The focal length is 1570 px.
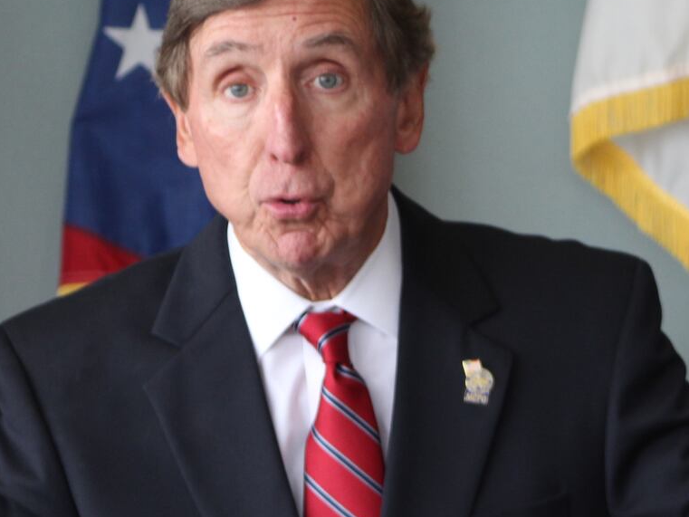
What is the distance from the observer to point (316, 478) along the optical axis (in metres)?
1.82

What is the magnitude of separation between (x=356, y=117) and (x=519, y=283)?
0.32 meters

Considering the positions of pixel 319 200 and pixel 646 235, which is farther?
pixel 646 235

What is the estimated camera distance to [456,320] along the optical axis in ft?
6.38

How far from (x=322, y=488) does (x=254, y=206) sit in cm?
34

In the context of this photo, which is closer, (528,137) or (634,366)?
(634,366)

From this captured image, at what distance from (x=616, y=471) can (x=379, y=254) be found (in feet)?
1.32

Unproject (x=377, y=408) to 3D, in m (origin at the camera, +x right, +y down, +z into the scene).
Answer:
(0.04, 0.18, 1.91)

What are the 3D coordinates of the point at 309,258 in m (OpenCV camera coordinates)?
(-0.04, 0.00, 1.86)

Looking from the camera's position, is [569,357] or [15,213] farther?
[15,213]

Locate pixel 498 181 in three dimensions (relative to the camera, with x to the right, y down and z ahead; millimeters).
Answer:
(340, -170, 3457)

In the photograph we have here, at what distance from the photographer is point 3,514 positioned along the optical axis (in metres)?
1.84

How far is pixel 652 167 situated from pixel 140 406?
5.50 ft

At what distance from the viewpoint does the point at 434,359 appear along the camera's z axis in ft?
6.23

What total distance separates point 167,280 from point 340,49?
40cm

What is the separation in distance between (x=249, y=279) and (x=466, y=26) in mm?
1620

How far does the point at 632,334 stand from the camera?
1.93 meters

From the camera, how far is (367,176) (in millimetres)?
1886

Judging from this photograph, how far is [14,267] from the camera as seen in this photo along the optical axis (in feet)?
11.1

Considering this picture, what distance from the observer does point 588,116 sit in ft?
10.6

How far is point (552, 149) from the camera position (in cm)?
345
